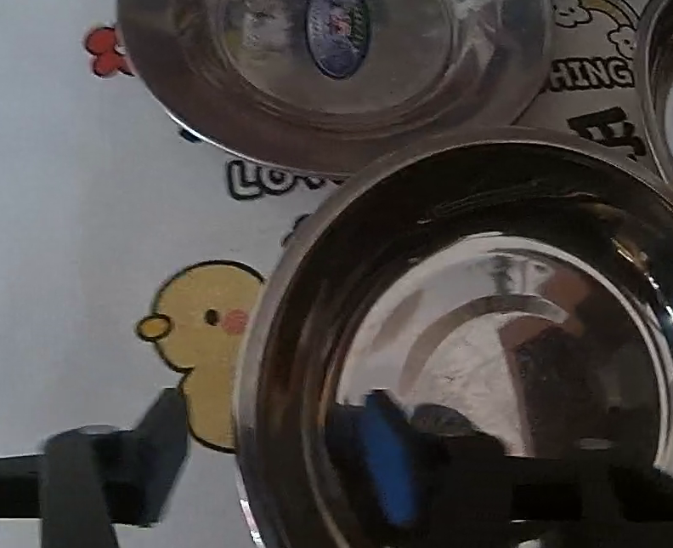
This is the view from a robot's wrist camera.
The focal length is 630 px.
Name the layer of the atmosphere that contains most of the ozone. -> The stratosphere
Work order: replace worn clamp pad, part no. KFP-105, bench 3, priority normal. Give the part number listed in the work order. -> KFP-105
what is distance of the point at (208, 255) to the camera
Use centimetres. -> Approximately 19.9 cm.
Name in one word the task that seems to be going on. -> Grasping
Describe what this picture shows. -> Shiny round metal dishes sit on a white surface printed with a yellow chick and lettering, with dark gripper fingers at the bottom edge.
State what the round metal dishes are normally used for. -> Holding or serving food
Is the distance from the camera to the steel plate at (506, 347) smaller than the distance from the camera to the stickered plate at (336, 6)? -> Yep.
